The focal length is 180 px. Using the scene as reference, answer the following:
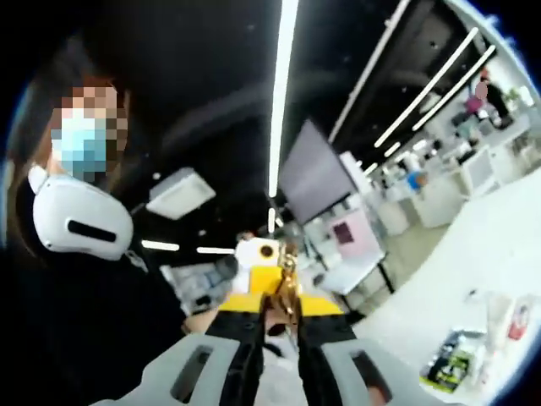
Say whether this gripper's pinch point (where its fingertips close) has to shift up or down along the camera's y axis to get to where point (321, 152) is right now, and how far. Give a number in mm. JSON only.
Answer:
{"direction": "up", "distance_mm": 284}

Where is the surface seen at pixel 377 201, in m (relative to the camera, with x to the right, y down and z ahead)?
(2.190, -0.230, 3.642)

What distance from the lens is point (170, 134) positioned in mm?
1679

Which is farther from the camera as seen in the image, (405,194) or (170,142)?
(405,194)

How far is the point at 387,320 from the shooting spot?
42.9cm

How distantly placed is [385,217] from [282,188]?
303.7 cm

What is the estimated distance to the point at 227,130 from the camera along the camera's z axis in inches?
85.77

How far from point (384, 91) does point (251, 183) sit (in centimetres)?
350.9

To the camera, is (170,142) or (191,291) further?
(191,291)

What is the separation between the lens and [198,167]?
8.089 feet

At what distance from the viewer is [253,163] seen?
10.412 feet

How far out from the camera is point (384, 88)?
8.151ft

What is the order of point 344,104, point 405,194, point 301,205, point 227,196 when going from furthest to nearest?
point 227,196, point 344,104, point 405,194, point 301,205

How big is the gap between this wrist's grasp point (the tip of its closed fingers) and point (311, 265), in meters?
1.415

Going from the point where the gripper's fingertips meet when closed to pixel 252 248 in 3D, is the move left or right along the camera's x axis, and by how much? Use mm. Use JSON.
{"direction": "left", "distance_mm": 54}

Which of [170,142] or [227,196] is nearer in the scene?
[170,142]

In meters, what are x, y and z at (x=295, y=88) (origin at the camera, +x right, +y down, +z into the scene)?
(0.206, -1.731, 2.074)

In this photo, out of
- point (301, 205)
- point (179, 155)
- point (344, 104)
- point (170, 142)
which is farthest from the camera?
point (344, 104)

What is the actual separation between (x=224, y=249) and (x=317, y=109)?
487.0 centimetres

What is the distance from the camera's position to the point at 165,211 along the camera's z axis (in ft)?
7.902

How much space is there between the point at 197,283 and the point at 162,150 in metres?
4.313

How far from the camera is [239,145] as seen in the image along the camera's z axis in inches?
101.27

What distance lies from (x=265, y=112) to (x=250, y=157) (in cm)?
92.6

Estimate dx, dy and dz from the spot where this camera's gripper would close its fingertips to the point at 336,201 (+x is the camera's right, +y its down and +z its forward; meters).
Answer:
(0.214, -0.097, 0.580)

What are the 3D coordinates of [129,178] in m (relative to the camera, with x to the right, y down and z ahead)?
(-2.024, -0.455, 1.736)

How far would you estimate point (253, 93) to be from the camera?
5.957ft

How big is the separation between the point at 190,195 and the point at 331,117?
293.9cm
